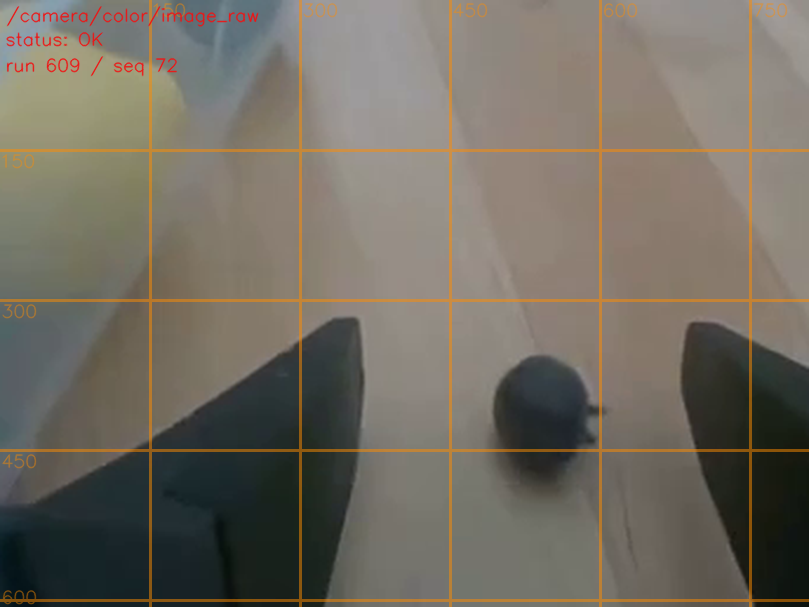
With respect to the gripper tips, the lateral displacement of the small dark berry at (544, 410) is 0.5 centimetres to the right.
